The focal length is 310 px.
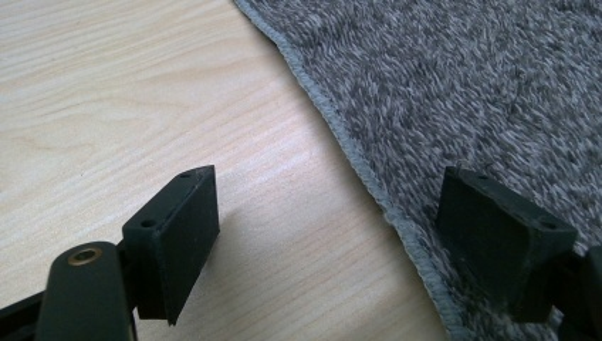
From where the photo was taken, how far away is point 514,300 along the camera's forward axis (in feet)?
0.219

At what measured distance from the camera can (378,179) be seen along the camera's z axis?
0.099 meters

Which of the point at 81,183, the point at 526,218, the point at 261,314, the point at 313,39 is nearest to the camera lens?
the point at 526,218

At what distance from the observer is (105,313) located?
0.047 metres

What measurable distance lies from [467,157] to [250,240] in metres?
0.078

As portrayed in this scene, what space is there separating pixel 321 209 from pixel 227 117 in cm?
5.6

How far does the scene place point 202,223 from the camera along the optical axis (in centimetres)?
7.9

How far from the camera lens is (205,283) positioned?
0.097m

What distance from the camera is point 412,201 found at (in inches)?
3.81

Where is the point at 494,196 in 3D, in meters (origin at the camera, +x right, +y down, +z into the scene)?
(0.047, 0.006, 0.074)

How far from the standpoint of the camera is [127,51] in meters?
0.148

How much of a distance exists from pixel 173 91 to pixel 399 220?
4.26 inches

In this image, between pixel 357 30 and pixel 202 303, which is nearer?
pixel 202 303

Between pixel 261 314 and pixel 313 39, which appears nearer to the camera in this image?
pixel 261 314

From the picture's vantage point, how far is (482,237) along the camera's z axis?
0.249 feet

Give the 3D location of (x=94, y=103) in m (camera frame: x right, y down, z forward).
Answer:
(-0.090, -0.029, 0.133)

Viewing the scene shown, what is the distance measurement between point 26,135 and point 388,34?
162 millimetres

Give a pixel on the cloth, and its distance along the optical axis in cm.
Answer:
(439,78), 12.5 cm
